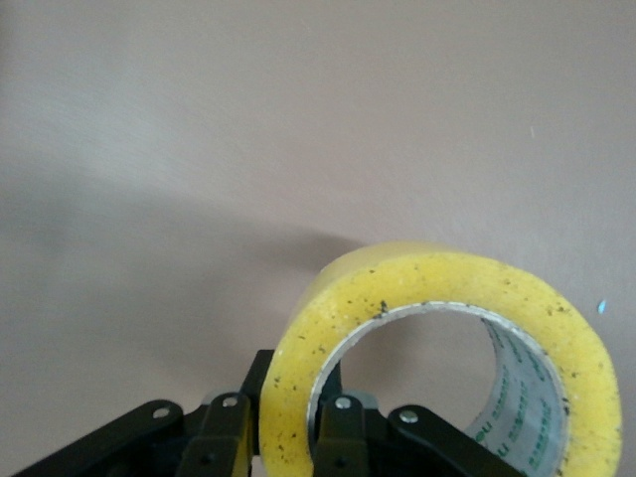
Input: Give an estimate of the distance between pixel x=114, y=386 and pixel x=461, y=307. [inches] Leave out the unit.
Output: 9.0
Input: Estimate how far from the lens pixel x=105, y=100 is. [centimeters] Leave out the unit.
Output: 24.0
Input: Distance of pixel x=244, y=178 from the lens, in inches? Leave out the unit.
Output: 9.5
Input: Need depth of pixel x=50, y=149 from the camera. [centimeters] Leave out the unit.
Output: 24.0
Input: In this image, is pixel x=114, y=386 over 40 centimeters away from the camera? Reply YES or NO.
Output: NO.
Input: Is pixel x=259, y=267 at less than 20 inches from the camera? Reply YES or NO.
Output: YES.
